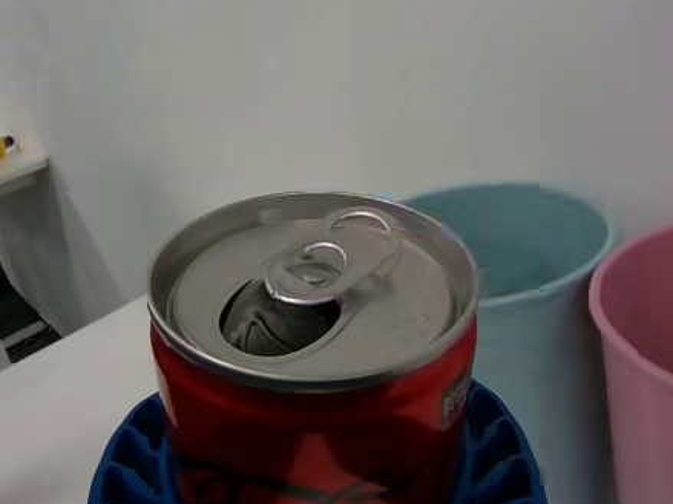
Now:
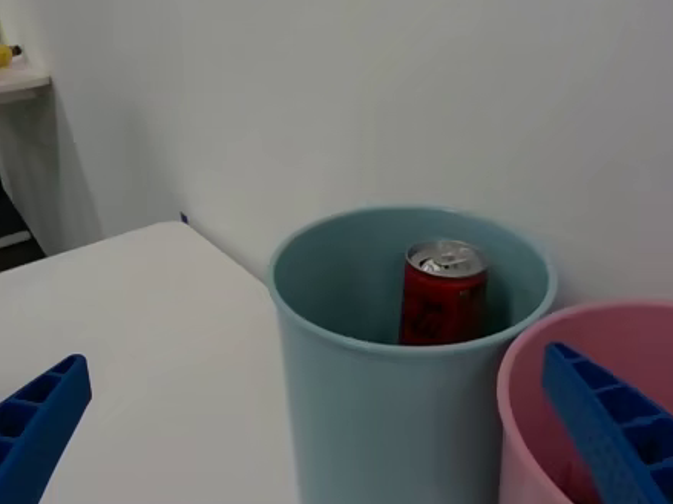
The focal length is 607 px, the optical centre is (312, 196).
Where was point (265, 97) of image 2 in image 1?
[277, 123]
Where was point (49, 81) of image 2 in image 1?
[47, 163]
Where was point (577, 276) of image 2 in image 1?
[622, 217]
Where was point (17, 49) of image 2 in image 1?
[9, 140]
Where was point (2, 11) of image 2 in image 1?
out of view
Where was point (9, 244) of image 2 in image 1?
[26, 336]
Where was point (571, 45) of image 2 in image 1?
[573, 1]
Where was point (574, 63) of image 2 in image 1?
[579, 17]
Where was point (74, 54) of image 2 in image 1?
[70, 130]
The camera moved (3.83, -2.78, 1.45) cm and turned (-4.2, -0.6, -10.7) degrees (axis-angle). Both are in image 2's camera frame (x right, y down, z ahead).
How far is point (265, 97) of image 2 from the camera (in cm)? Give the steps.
In image 1: (277, 123)
Lens distortion: small
Without the rotation = (277, 123) rotated by (4.2, 0.6, 10.7) degrees = (301, 73)
Shift in x = 301 − 265 = 36 px
Pixels from centre = 301 − 312 = -11 px
Depth = (focal length × move right − pixels from centre × move ahead) / shift = (607 × 3.83 − (-11) × 1.45) / 36 = (2324.81 − (-15.95)) / 36 = 2340.76 / 36 = 65.0 cm
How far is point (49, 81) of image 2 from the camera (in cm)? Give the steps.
In image 1: (47, 163)
Lens distortion: small
Without the rotation = (47, 163) rotated by (4.2, 0.6, 10.7) degrees = (67, 70)
Shift in x = 67 − 49 = 18 px
Pixels from centre = 67 − 312 = -245 px
Depth = (focal length × move right − pixels from centre × move ahead) / shift = (607 × 3.83 − (-245) × 1.45) / 18 = (2324.81 − (-355.25)) / 18 = 2680.06 / 18 = 148.9 cm
